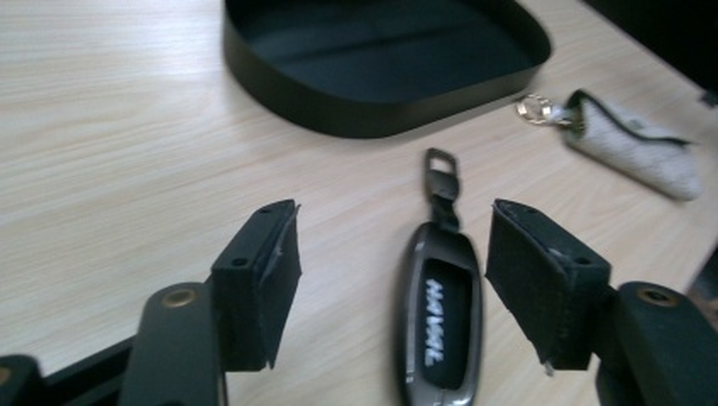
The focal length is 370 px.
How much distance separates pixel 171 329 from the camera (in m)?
0.060

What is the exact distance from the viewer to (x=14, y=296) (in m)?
0.127

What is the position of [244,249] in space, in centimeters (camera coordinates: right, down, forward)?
(-2.4, 0.9, 7.5)

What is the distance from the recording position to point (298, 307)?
0.508 feet

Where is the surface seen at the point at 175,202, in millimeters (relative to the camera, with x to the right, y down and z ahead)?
(-83, -1, 165)

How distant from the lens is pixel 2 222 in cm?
13.9

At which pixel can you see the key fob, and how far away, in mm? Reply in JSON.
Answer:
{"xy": [441, 318], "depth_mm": 157}

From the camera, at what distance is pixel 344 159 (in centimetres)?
21.0

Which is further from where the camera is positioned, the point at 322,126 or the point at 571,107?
the point at 571,107

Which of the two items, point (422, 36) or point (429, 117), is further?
point (422, 36)

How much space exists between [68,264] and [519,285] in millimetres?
156

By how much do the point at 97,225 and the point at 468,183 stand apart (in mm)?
194

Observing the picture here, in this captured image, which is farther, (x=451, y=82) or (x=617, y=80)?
(x=617, y=80)

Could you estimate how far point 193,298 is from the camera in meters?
0.068

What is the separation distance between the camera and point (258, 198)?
17.9 cm

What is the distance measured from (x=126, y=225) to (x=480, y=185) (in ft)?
0.631

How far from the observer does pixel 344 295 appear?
16.4cm

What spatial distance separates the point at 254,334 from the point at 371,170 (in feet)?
0.491
